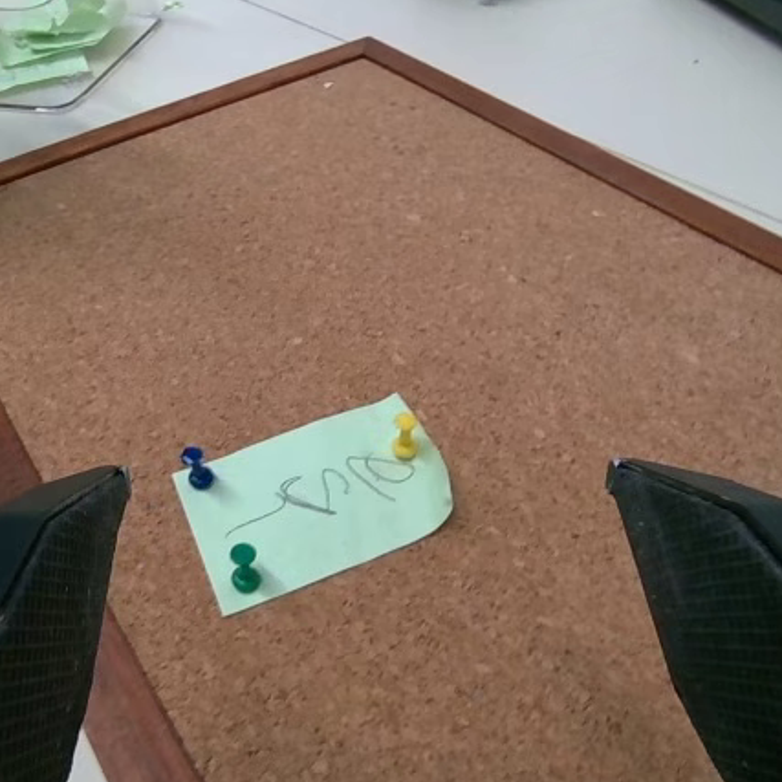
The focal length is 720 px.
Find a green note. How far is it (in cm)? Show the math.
Pixel: (319, 499)
Edges: (199, 545), (441, 455)
Size in pixels = sqrt((441 - 199)^2 + (545 - 455)^2) = 258 px
Physical size: about 7.5 cm
Distance = focal length * physical size / size in pixels = 720 * 7.5 / 258 = 20.9 cm
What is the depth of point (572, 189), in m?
0.303
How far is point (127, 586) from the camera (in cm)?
19.1
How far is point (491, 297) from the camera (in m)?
0.259
